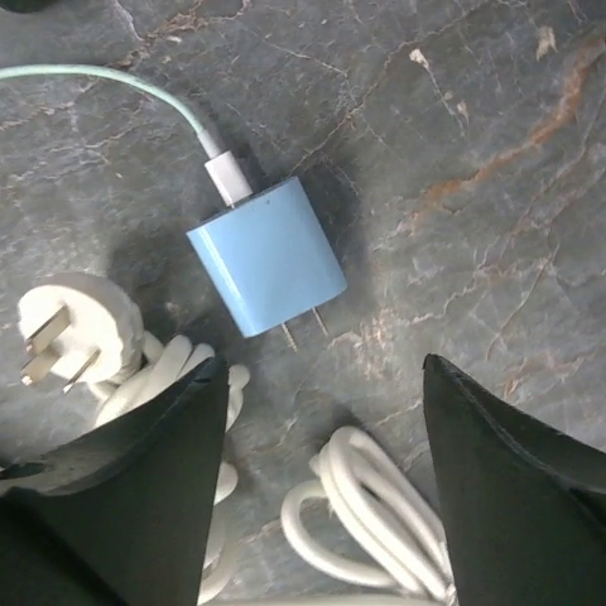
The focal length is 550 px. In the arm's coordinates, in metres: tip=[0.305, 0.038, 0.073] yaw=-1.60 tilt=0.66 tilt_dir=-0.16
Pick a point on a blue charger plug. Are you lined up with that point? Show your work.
Blue charger plug: at (264, 251)
Spot straight below the gripper: (311, 308)
Gap right in the image ≈ -0.017 m
Gap up in the image ≈ 0.027 m
Image right, in the arm's axes = (cos(yaw), sin(yaw)) = (cos(-1.60), sin(-1.60)) = (-0.029, -1.000)
Image up, in the arm's axes = (-sin(yaw), cos(yaw)) = (1.000, -0.029)
Move = gap right * image right + gap up * image up = -0.017 * (-0.029, -1.000) + 0.027 * (1.000, -0.029) = (0.027, 0.016) m
Target = tip + move = (0.305, 0.038) + (0.027, 0.016) = (0.332, 0.054) m
Distance to move = sqrt(0.027^2 + 0.016^2) = 0.031 m
Lined up (within 0.02 m)? 0.031 >= 0.02, so no
